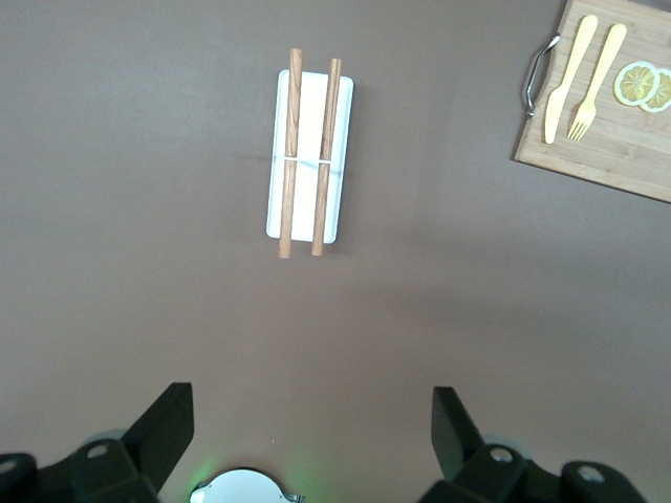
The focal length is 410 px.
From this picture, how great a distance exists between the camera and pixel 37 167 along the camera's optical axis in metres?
0.593

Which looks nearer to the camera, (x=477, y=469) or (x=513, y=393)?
(x=477, y=469)

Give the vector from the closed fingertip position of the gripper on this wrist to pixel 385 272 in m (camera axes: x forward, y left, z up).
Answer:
(0.479, -0.084, 0.035)

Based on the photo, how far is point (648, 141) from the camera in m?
0.593

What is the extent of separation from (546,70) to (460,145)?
0.156 metres

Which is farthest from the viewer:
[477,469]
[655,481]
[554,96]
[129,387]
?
[655,481]

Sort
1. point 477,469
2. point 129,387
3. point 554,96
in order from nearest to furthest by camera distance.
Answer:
1. point 477,469
2. point 554,96
3. point 129,387

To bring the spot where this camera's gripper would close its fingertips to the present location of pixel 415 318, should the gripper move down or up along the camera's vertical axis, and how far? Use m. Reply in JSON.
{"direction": "down", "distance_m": 0.039}

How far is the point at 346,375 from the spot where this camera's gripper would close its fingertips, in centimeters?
53.6

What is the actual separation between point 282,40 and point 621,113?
0.496m

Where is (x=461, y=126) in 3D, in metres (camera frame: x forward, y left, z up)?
(0.597, -0.181, 0.191)

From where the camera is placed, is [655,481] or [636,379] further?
[655,481]

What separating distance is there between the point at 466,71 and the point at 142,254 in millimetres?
555

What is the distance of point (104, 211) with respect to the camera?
2.002ft

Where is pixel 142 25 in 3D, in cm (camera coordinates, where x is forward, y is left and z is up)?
(55.5, 27.1, 31.8)

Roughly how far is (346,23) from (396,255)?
1.118ft

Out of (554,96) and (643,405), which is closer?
(554,96)

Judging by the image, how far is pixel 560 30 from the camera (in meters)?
0.560

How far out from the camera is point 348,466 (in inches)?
28.44

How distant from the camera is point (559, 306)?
66.3 cm

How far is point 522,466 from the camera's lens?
10.0 cm

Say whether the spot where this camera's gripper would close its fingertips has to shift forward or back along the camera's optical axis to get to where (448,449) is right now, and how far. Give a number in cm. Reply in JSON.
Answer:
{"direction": "back", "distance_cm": 3.6}

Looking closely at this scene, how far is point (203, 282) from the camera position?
640 millimetres

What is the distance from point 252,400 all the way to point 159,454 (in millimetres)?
601

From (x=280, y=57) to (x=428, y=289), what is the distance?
0.411 metres

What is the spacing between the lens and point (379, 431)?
70.7 cm

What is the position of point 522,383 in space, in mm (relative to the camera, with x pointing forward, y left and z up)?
(692, -315, -218)
